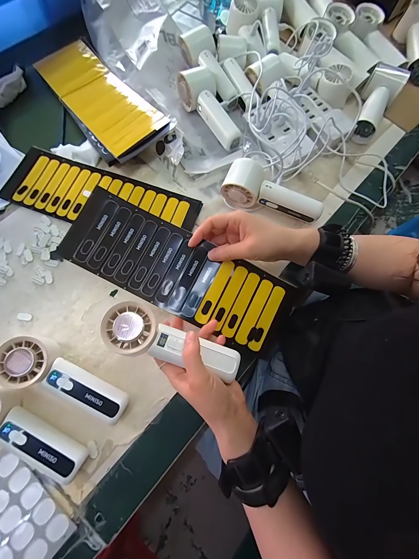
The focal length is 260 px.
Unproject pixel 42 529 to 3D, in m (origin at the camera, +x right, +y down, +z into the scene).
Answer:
(-0.190, 0.284, 0.291)

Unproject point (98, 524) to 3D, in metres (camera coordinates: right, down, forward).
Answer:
(-0.128, 0.282, 0.295)

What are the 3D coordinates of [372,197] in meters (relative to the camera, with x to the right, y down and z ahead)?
(0.288, -0.145, 0.453)

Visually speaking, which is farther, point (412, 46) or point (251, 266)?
point (412, 46)

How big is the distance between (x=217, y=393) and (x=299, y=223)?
0.986 ft

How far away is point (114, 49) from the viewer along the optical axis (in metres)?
0.52

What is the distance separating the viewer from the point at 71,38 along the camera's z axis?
616 mm

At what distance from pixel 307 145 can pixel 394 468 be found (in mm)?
499

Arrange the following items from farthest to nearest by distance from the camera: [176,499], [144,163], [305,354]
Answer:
[176,499], [144,163], [305,354]

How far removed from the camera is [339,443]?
37.8 cm

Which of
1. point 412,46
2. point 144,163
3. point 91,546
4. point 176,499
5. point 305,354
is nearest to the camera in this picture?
point 91,546

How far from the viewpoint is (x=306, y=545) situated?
0.26 meters

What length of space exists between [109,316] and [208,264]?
5.39 inches

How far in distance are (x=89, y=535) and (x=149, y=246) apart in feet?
1.13

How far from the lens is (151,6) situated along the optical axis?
1.734 ft

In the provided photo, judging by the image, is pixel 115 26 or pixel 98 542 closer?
pixel 98 542

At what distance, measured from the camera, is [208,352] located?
0.941 feet

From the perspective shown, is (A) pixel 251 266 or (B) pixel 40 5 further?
(B) pixel 40 5

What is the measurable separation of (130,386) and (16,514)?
181 mm

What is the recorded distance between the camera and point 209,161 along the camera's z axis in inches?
17.41

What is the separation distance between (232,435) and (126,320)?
6.42 inches

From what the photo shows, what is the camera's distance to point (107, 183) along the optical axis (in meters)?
0.43

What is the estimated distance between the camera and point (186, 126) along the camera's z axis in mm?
464
